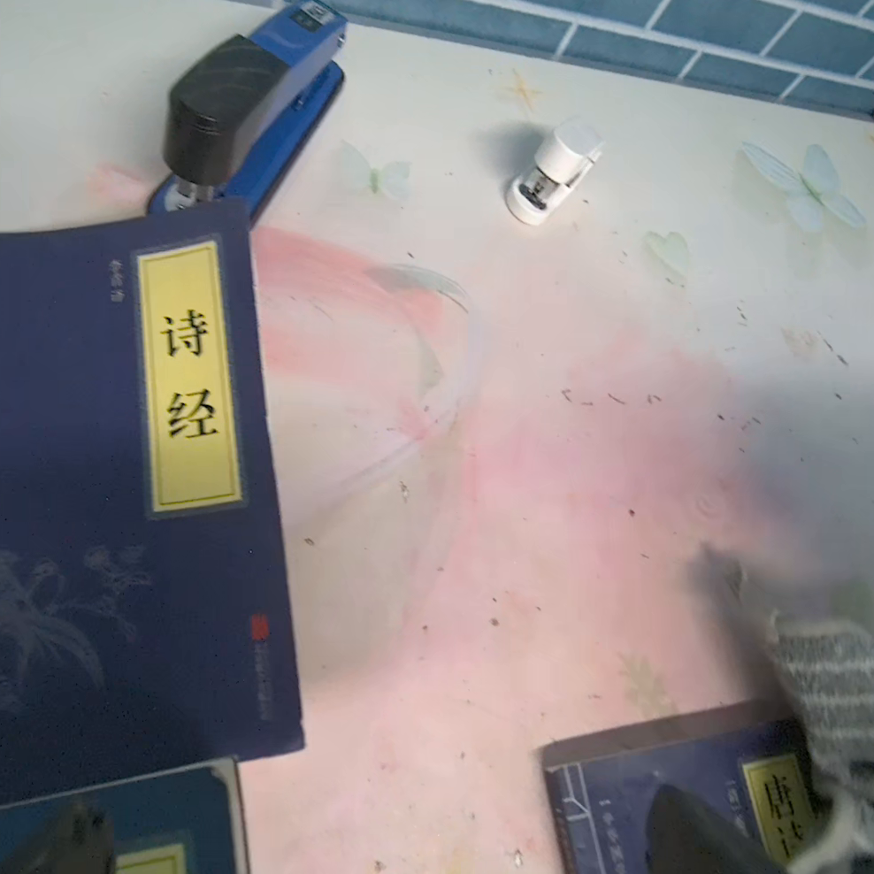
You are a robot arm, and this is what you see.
From the camera's view, which way would the blue stapler have to be slid to move it toward the gripper, left or right?
=> right
If a bug swapped left and right in a detector, which object would it wrongly call the left one, the book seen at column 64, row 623 or the blue stapler?
=> the blue stapler
Tapping the book on its left edge sends it which way, toward the centre or away from the centre of the image?
=> toward the centre
